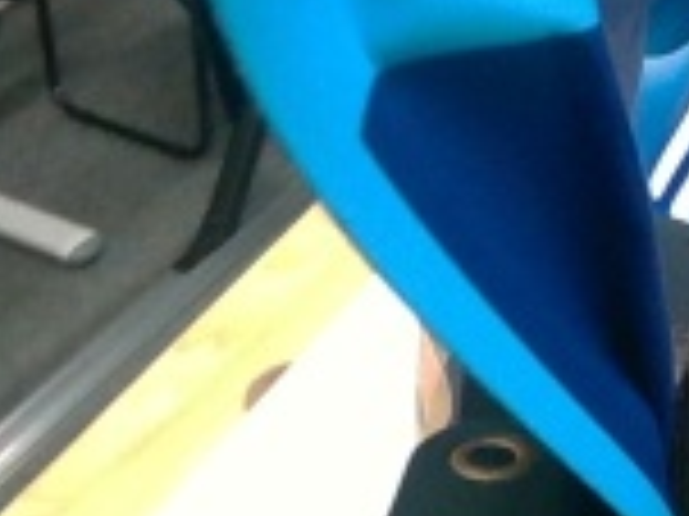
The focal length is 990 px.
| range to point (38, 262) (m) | 1.70 |
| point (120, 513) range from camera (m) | 0.49 |
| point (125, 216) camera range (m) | 1.76 |
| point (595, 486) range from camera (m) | 0.07 |
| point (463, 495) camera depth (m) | 0.07 |
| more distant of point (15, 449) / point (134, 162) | point (134, 162) |
